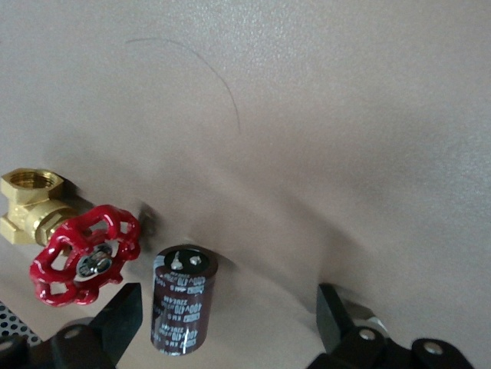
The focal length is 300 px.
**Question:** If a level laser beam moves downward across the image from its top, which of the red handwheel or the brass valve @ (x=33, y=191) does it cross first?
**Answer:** the brass valve

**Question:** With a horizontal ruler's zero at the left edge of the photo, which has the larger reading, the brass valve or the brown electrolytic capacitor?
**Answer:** the brown electrolytic capacitor

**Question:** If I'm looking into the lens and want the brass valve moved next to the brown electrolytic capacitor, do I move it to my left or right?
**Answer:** left

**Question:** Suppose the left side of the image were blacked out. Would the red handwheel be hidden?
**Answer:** yes

